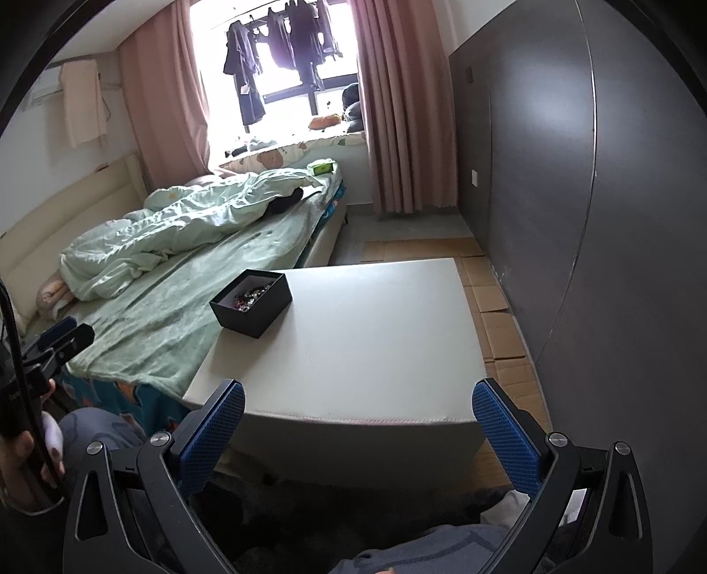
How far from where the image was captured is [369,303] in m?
0.469

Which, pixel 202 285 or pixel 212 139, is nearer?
pixel 202 285

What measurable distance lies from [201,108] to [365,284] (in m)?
2.065

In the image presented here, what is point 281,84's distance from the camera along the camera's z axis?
2050 mm

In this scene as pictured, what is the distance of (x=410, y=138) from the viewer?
4.891ft

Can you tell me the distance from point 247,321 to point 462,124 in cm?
165.2

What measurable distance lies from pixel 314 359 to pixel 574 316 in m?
0.640

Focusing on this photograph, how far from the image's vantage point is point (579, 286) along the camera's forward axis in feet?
1.659

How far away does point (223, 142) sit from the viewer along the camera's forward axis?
84.80 inches

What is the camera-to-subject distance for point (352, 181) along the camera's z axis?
6.075ft

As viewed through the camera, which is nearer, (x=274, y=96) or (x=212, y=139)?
(x=212, y=139)

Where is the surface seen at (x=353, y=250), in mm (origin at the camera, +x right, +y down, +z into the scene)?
(-18, -315, 1591)

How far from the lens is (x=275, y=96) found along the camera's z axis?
7.035 ft

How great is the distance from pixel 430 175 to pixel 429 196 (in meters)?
0.162

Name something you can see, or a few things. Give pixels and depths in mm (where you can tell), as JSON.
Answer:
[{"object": "pale table", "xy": [363, 327], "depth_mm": 426}, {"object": "dark wardrobe", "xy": [619, 199]}]

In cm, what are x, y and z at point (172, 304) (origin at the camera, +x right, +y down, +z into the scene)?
(-46.4, 0.3, 57.0)

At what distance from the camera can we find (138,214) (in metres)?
1.178

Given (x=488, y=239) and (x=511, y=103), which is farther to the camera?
(x=488, y=239)
